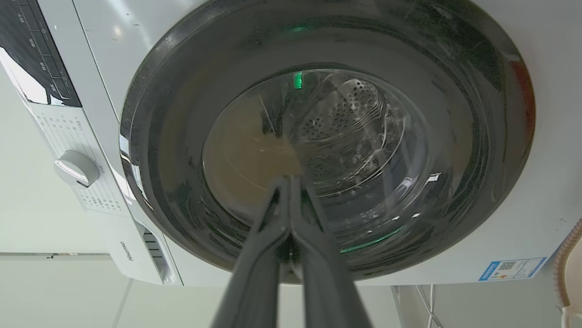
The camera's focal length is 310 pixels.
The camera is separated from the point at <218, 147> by 40.3cm.
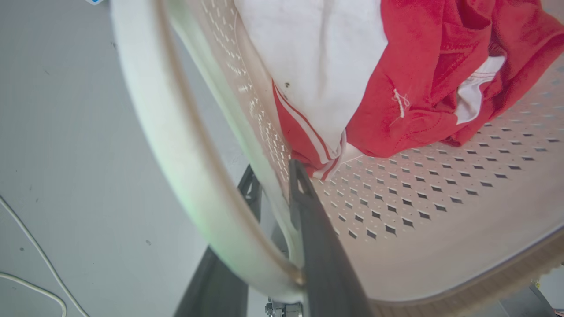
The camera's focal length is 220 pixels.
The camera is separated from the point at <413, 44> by 15.7cm.
